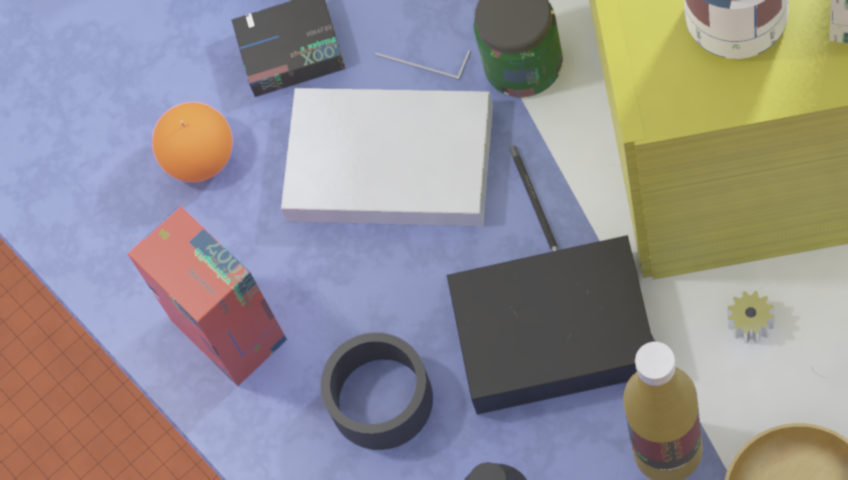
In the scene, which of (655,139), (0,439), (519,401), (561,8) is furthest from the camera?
(0,439)

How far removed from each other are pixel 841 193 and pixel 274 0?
1.961ft

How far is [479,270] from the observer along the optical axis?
6.958ft

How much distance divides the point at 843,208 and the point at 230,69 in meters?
0.601

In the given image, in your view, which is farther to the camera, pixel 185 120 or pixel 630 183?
pixel 185 120

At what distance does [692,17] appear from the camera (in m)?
1.865

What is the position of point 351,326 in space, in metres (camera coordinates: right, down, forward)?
(-0.065, 0.078, 2.163)

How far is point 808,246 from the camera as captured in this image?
2.120 meters

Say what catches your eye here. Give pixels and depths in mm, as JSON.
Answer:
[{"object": "pen", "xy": [533, 198], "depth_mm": 2178}]

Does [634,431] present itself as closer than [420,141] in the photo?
Yes

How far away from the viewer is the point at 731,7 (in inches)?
71.32

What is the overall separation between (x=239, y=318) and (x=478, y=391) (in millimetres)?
215

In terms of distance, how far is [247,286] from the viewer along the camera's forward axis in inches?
79.89

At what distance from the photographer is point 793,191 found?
2004mm

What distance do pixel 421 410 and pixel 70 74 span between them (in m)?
0.502

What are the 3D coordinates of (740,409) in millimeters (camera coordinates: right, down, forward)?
(274, 147, 2083)

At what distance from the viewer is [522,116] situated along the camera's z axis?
2.219m

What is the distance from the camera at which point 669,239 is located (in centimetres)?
206.1
